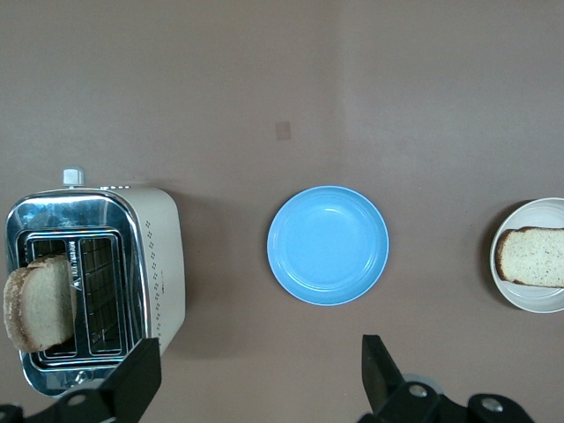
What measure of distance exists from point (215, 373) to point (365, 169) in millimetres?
436

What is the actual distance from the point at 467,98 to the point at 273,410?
63.3cm

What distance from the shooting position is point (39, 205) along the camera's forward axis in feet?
1.24

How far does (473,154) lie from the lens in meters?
0.57

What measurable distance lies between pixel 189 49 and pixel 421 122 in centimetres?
39.6

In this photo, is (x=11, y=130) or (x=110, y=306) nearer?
(x=110, y=306)

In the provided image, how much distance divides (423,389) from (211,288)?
51.0cm

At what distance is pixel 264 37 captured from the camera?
1.781 feet

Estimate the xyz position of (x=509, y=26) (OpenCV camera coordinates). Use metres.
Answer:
(0.367, -0.308, 0.553)

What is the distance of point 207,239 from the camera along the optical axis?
572 millimetres

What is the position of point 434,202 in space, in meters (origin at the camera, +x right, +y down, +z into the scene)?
(0.253, -0.022, 0.578)

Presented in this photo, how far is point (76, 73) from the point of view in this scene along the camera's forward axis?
0.54m

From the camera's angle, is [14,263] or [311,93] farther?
[311,93]

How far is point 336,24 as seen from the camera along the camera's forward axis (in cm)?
54.4

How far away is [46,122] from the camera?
0.55 metres

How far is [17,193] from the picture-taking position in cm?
55.4

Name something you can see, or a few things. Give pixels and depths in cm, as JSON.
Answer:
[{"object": "plate", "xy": [539, 302], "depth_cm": 58.2}, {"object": "slice", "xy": [531, 256], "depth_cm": 57.3}, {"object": "toaster", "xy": [154, 264], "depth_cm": 42.6}]

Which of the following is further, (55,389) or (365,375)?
(55,389)
